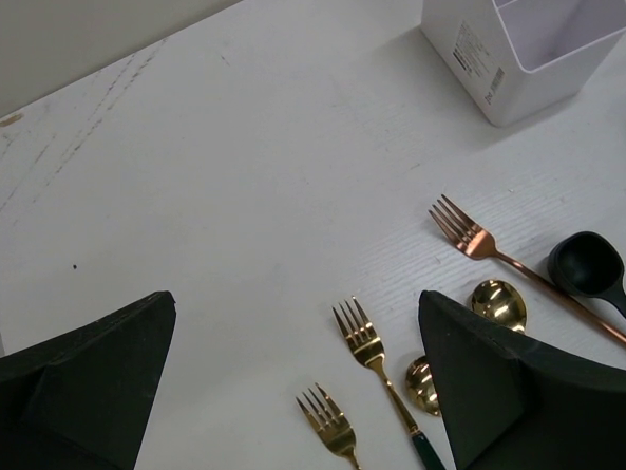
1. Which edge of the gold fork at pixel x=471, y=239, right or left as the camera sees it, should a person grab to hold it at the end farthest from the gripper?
Right
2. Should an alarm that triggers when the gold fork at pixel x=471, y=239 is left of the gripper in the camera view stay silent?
Yes
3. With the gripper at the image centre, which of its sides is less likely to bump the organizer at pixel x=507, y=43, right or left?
Left
